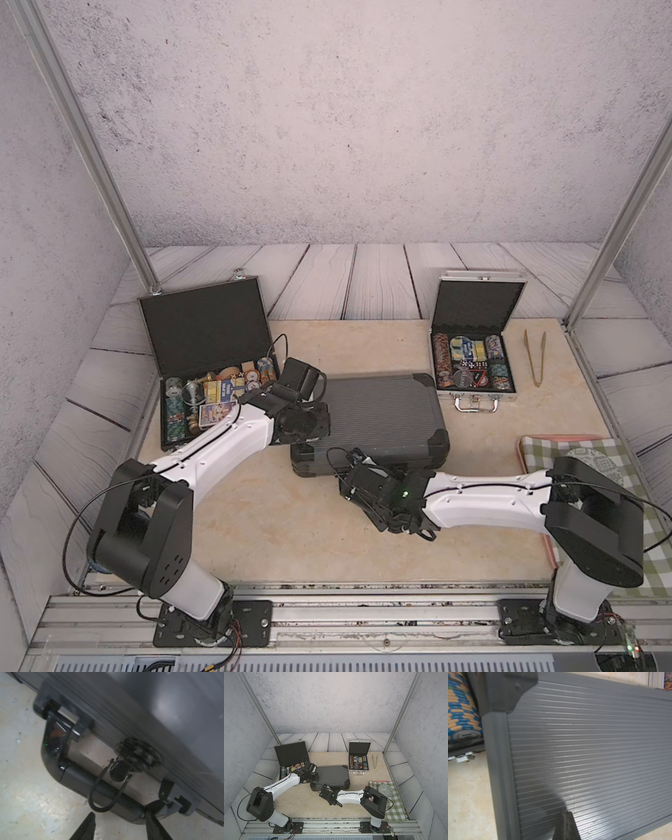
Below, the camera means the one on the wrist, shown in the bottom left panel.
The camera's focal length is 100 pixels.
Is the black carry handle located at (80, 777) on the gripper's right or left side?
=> Left.
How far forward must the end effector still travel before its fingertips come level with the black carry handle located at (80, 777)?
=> About 0.009 metres.
